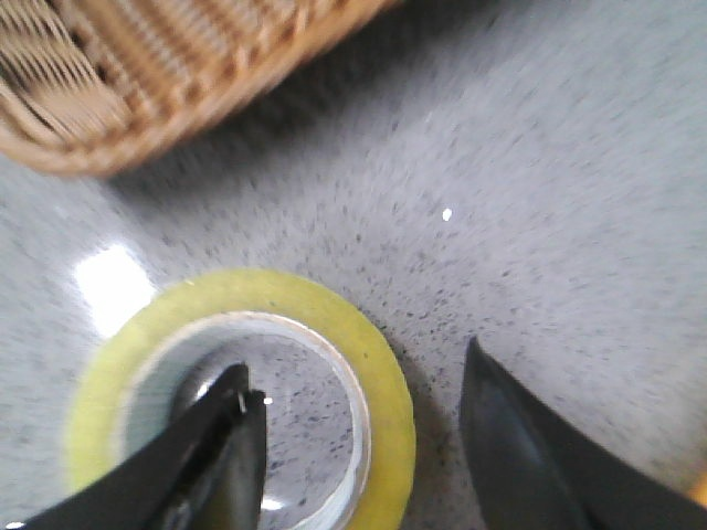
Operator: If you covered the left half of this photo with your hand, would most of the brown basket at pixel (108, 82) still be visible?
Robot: no
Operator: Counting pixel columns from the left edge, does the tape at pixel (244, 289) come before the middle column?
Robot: yes
